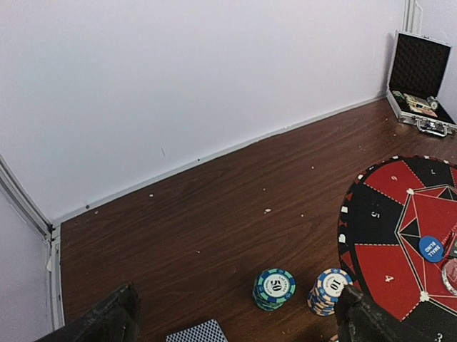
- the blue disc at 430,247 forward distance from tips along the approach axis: 14.8 centimetres.
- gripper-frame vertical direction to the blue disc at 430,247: Down.
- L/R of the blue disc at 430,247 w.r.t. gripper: Right.
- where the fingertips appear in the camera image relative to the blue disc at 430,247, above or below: Below.
